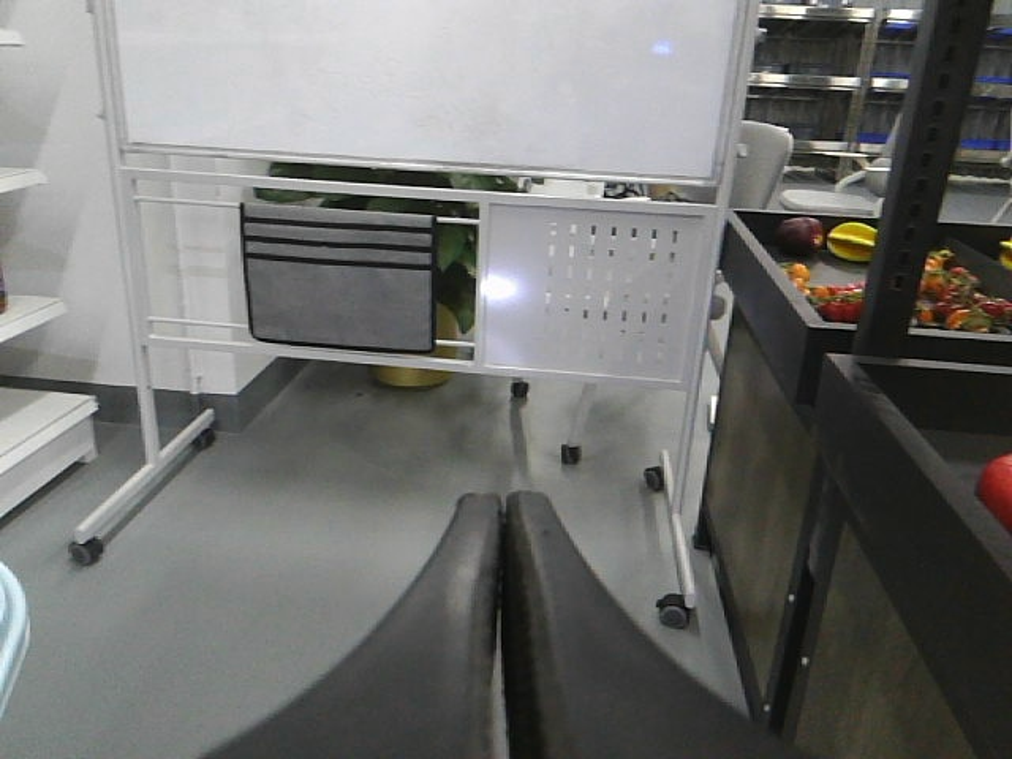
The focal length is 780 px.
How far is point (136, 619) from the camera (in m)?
1.48
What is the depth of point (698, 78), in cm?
142.0
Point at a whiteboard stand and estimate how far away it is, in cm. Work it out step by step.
Position in the image: (595, 285)
Edges: (124, 276), (709, 299)
Apparent size = √((709 − 124)² + (299 − 276)²) = 585 px
Real size ≈ 122.1 cm
Depth = focal length × real size / apparent size = 780 × 122.1 / 585 = 162.8 cm
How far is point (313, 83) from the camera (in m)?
1.50
